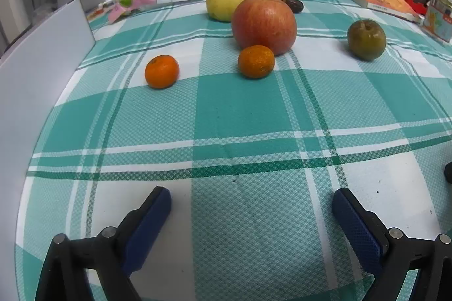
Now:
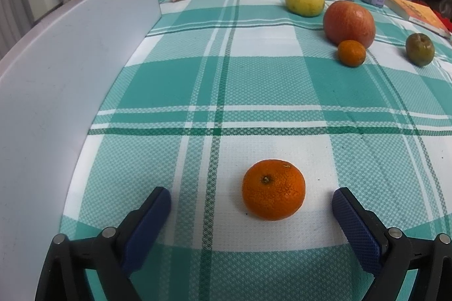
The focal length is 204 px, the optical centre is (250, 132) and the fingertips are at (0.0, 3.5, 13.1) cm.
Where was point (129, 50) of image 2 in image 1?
[59, 88]
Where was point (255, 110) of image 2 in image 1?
[128, 152]
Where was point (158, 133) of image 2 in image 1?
[62, 176]
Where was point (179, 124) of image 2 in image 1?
[74, 169]
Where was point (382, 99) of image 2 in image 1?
[287, 119]
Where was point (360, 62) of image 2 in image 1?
[265, 72]
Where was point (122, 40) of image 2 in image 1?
[49, 81]
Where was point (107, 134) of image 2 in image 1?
[35, 177]
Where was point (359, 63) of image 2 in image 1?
[265, 73]
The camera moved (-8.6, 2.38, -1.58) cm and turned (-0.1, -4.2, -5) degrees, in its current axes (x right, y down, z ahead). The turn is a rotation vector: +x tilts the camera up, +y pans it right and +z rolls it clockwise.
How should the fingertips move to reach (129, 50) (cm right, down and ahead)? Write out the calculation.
Same point in image 1: (59, 88)
Lens distortion: too large to triangulate
Estimated depth: about 21.1 cm
Right of the camera: about -15.4 cm
Down from the camera: about -10.5 cm
From the fingertips = (right, down, depth) - fingertips = (-15.4, -10.5, 21.1) - (0.0, 3.5, 13.1) = (-15.4, -14.0, 8.0) cm
Between the fingers? no
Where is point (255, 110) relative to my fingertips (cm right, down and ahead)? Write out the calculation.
Same point in image 1: (128, 152)
Lens distortion: too large to triangulate
Estimated depth: about 15.4 cm
Right of the camera = (x - centre x) * depth / focal length = (255 - 250) * 15.4 / 204 = 0.4 cm
Down from the camera = (y - centre y) * depth / focal length = (110 - 132) * 15.4 / 204 = -1.7 cm
From the fingertips = (right, down, depth) - fingertips = (0.4, -1.7, 15.4) - (0.0, 3.5, 13.1) = (0.4, -5.2, 2.3) cm
Between the fingers? no
